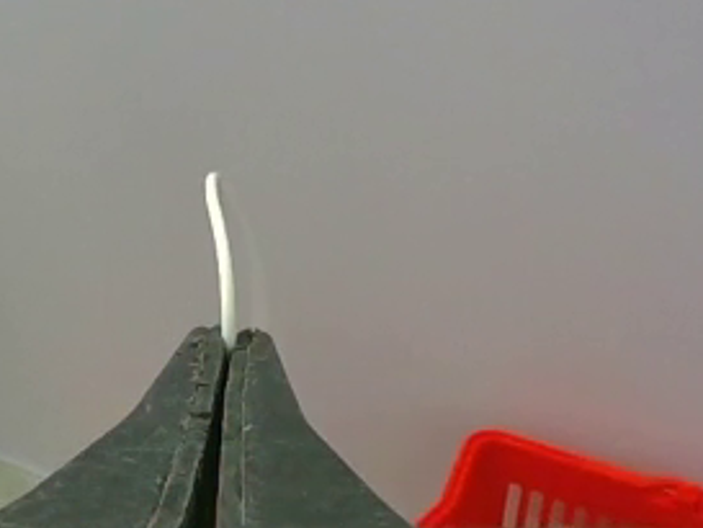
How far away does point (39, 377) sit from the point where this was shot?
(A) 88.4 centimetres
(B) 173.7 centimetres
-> A
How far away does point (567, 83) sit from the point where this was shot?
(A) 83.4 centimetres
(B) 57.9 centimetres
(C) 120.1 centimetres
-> B
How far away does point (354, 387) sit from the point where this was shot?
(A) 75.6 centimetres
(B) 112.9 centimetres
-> A
